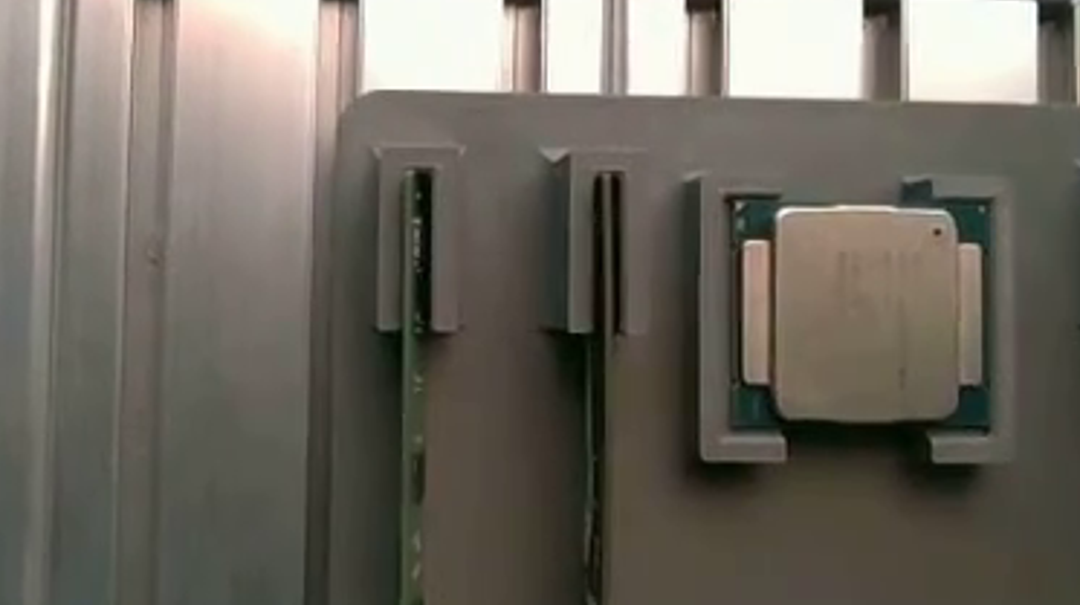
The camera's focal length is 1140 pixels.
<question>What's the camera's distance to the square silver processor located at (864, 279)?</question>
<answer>around 22.6 cm</answer>
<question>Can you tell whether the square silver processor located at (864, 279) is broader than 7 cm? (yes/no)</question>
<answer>no</answer>
